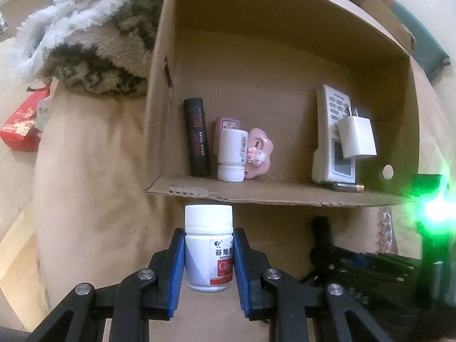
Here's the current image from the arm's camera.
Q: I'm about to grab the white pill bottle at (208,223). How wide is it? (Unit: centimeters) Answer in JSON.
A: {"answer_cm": 2.5}
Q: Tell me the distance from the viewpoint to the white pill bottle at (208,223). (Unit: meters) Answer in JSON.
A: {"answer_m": 0.104}
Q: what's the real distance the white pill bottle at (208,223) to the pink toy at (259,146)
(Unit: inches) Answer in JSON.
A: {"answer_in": 5.1}
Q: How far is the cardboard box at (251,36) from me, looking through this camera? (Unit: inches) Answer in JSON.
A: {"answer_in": 8.1}
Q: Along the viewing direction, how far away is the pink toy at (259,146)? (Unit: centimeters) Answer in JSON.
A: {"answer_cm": 20.9}
